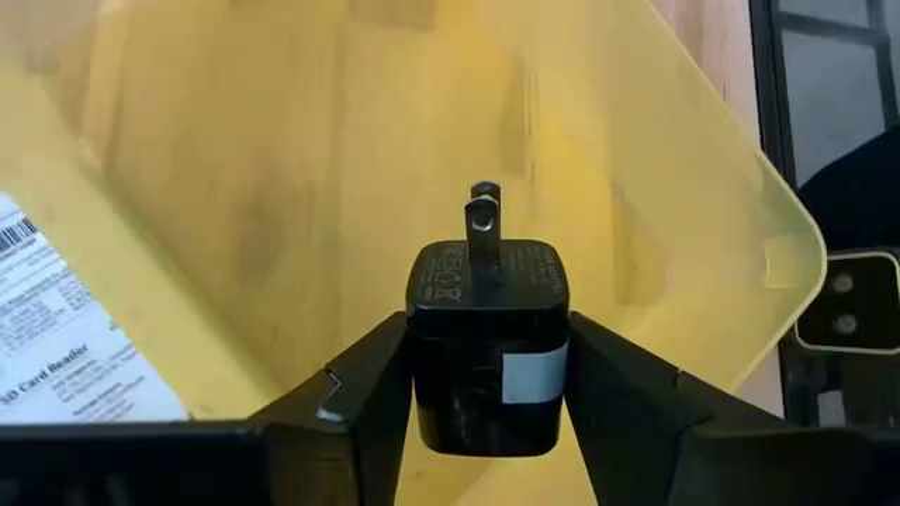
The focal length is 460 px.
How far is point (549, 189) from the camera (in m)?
0.214
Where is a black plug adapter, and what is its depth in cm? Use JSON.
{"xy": [490, 345], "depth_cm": 8.9}
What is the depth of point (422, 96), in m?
0.205
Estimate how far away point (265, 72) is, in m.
0.188
